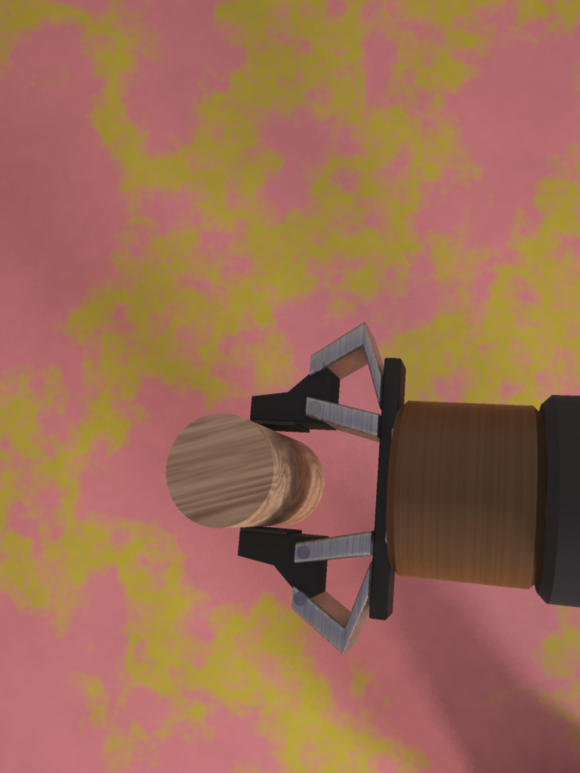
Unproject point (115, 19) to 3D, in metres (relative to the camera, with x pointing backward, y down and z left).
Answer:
(-0.534, -0.277, 0.131)

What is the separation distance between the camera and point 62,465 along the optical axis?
1.710 feet

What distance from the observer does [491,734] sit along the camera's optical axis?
0.506 m

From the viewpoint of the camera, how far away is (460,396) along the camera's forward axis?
20.30 inches

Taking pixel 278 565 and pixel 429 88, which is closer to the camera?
pixel 278 565

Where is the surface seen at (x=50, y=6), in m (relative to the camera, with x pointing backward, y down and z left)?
(-0.535, -0.288, 0.181)

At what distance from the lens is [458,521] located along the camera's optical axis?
212mm

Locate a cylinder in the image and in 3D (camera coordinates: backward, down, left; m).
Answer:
(242, 474), at (-0.222, 0.028, 0.015)

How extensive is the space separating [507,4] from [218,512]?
48.2cm

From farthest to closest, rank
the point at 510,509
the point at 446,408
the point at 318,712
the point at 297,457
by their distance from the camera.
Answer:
the point at 318,712, the point at 297,457, the point at 446,408, the point at 510,509

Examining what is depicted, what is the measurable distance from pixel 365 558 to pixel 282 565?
286 millimetres

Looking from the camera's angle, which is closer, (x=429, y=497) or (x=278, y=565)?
(x=429, y=497)

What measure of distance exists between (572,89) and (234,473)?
0.449 m

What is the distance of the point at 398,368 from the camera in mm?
245

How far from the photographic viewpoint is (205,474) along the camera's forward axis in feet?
0.739

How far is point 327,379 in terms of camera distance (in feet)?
0.814

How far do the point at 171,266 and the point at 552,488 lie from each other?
38.0cm

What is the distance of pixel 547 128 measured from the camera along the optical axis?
522 mm
